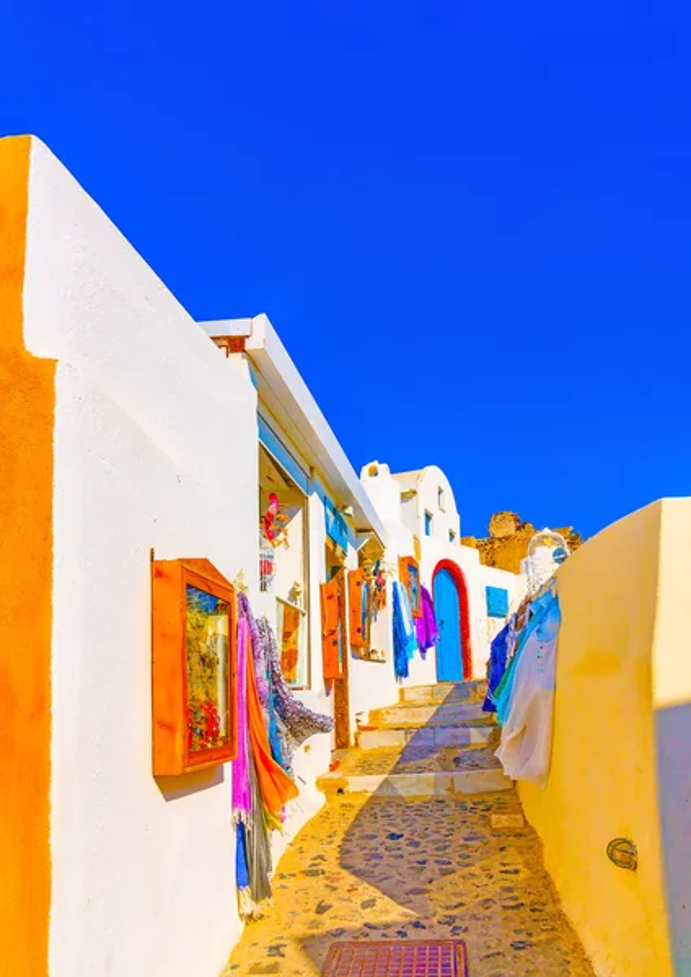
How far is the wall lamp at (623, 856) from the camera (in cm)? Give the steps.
Opposite edges: (622, 837), (622, 869)
True span ≈ 13.4 cm
Span in pixels = 869 − 837 = 32 px
Focal length ≈ 910 px
Distance = focal length × true span ÷ span in pixels = 910 × 13.4 ÷ 32 = 381.1 cm
